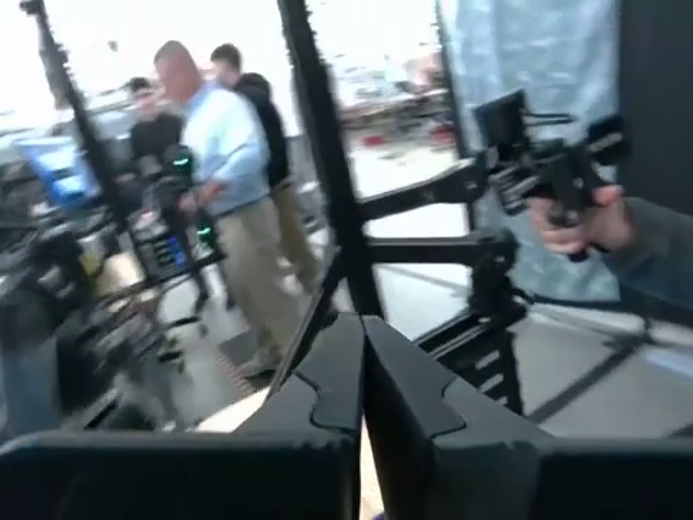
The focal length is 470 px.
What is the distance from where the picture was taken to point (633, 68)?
193.7 cm

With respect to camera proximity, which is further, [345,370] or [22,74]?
[22,74]

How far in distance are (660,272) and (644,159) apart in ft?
5.44

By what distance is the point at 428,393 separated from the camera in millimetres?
69

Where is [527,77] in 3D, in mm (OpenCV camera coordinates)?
(849, -859, 2250)

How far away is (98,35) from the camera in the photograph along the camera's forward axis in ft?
8.59

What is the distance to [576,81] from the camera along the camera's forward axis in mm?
2122

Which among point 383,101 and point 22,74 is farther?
point 383,101

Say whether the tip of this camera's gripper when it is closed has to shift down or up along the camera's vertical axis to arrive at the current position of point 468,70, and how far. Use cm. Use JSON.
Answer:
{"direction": "up", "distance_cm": 98.9}

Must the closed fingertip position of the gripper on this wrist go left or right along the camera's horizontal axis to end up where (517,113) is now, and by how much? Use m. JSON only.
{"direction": "right", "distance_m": 0.217}

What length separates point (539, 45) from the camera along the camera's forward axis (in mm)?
2161

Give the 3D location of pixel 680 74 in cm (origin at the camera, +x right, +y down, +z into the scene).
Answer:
(125.9, -70.1, 183.5)

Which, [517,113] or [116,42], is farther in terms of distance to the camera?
[116,42]

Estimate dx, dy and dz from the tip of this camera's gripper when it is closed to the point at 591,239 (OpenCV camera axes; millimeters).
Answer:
(307, -47, 503)

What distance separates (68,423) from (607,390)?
7.401ft

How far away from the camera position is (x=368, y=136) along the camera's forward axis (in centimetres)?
404.9

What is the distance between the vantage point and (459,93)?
251.8 cm

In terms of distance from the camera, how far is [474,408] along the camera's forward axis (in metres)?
0.07

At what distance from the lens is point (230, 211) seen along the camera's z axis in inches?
83.88

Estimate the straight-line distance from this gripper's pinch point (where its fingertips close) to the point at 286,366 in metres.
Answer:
0.57

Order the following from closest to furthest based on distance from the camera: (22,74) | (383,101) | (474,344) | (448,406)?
(448,406), (474,344), (22,74), (383,101)

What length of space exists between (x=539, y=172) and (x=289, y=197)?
72.77 inches

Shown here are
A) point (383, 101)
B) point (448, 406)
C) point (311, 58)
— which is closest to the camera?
point (448, 406)

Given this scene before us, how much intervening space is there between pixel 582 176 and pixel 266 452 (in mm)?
629

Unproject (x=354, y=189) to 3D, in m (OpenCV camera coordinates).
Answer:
(0.009, -0.087, 0.587)

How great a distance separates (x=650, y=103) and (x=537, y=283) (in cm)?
137.0

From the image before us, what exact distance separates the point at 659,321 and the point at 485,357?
219.7 cm
